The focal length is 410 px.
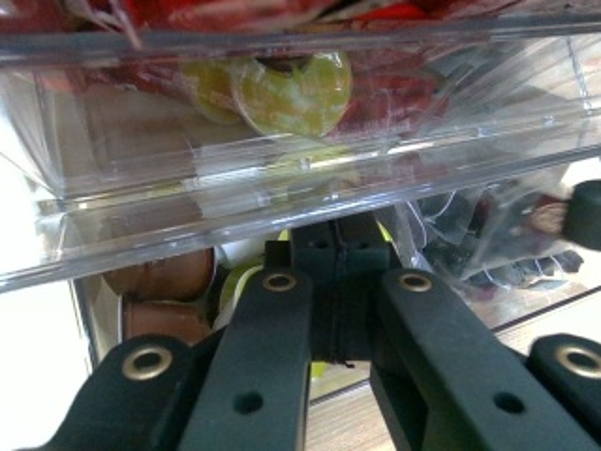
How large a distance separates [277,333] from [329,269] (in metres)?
0.03

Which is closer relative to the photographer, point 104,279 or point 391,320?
point 391,320

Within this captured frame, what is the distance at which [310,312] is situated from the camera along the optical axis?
2.72 inches

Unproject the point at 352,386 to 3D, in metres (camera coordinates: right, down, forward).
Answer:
(0.029, 0.091, 0.230)

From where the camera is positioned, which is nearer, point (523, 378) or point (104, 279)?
point (523, 378)

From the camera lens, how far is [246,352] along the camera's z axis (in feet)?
0.19

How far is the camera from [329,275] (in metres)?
0.09

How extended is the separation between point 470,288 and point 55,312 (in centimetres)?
22.6

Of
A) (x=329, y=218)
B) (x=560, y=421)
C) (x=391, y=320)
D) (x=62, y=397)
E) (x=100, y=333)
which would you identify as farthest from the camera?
(x=62, y=397)

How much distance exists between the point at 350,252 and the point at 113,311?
10.4 cm

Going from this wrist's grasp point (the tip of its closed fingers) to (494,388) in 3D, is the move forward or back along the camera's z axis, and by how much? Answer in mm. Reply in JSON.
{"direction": "back", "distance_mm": 60}

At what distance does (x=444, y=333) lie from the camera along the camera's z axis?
0.06 meters

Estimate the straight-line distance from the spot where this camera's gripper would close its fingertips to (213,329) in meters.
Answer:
0.09

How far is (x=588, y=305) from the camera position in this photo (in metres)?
0.29

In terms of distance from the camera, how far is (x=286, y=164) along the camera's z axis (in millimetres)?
150

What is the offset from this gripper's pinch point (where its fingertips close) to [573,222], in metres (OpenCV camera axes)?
(0.101, -0.003, 0.052)

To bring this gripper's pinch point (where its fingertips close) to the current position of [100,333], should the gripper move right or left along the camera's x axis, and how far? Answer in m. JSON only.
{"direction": "left", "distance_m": 0.075}

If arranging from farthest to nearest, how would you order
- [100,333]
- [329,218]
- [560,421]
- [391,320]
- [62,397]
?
[62,397]
[100,333]
[329,218]
[391,320]
[560,421]

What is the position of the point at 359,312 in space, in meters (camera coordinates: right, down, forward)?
(0.013, 0.019, 0.087)

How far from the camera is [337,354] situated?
0.09 metres

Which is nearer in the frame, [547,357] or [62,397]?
[547,357]

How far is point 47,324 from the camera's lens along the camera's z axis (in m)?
0.22

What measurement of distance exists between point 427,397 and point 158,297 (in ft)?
0.42

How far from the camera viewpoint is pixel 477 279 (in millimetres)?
215

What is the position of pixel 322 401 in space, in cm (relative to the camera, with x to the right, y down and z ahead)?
(1.2, 9.6, 22.3)

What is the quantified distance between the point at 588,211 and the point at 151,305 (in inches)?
6.76

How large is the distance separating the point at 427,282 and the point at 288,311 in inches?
1.09
